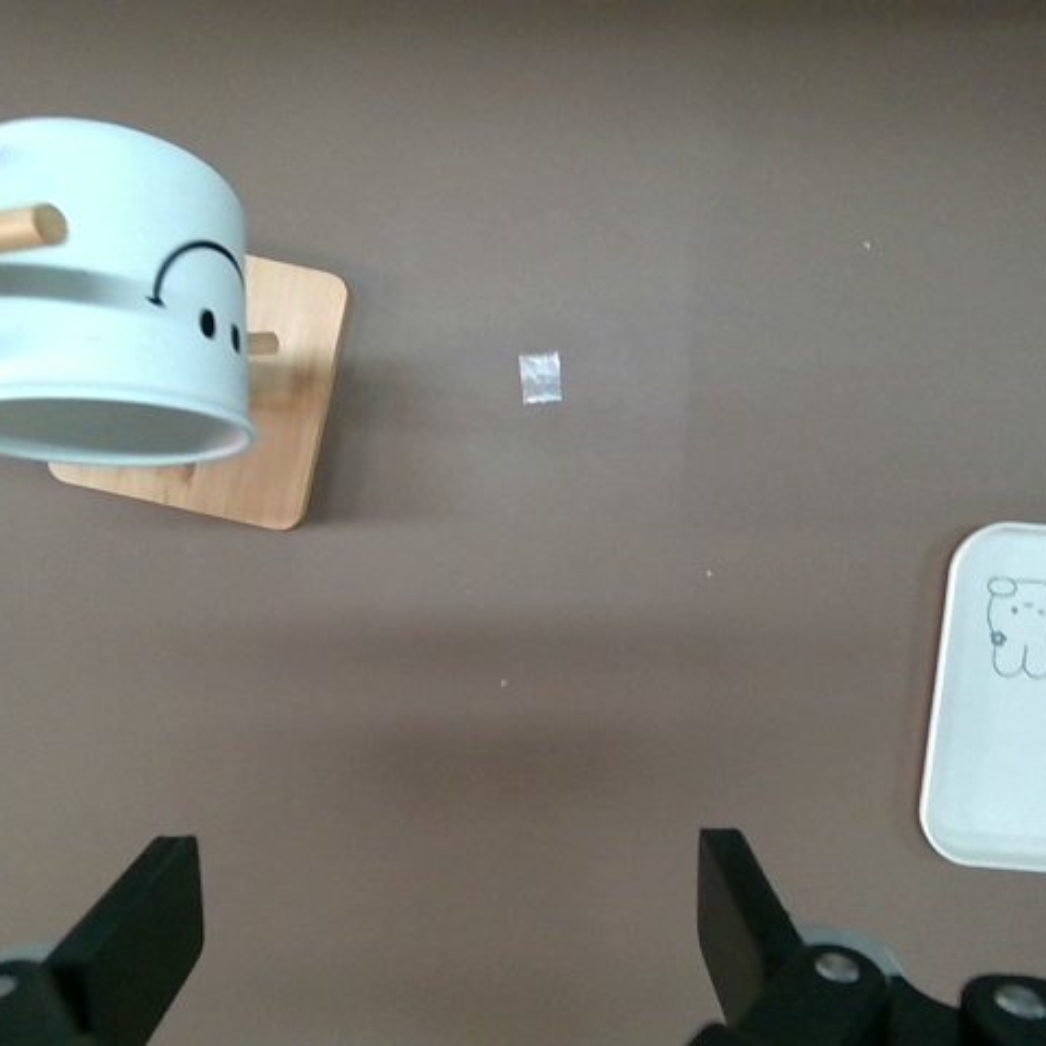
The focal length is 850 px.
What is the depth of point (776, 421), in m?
0.52
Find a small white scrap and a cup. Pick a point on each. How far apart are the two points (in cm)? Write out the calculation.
Small white scrap: pixel (541, 386), depth ≈ 52.1 cm
Cup: pixel (88, 349), depth ≈ 23.5 cm
Offset in the image plane ≈ 14.3 cm
Depth offset = 52.1 − 23.5 = 28.6 cm
Distance = √(offset in the image plane² + depth offset²) = √(14.3² + 28.6²) = 32.0 cm
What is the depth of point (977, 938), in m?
0.55
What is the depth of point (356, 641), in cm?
53.3
